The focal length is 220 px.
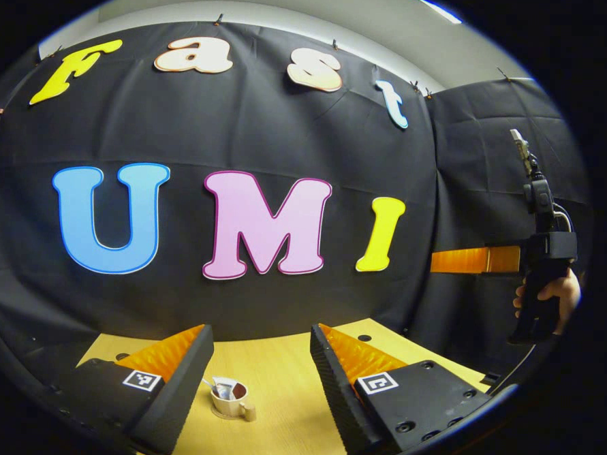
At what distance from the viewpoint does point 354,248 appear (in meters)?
0.71

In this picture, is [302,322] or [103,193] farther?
[302,322]

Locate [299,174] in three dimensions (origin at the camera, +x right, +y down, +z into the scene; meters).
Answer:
(-0.008, -0.169, 0.592)

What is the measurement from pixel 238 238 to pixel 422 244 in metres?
0.77

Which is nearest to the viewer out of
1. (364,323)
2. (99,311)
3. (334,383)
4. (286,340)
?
(334,383)

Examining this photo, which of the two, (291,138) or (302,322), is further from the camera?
(302,322)

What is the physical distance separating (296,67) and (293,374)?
1079 millimetres

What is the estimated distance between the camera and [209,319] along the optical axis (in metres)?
0.55

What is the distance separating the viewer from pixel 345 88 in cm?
63.6

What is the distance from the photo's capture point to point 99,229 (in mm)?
357

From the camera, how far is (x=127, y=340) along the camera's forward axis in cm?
45.1

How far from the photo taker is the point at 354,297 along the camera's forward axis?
2.479 feet

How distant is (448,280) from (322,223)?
74.3cm

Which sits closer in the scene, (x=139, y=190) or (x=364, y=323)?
(x=139, y=190)

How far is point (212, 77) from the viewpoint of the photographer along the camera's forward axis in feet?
1.44

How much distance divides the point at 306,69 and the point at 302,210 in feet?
1.82

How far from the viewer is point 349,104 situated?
25.47 inches

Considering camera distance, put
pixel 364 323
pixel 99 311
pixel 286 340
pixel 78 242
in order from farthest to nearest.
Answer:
pixel 364 323 → pixel 286 340 → pixel 99 311 → pixel 78 242

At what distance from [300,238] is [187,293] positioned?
36.4 cm

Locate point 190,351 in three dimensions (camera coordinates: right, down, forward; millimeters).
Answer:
(-60, 80, 91)

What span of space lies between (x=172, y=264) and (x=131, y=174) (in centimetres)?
28.0

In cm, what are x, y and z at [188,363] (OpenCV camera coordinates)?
(-5.5, 7.9, 7.9)

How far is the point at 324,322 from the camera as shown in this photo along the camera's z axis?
72.8 cm
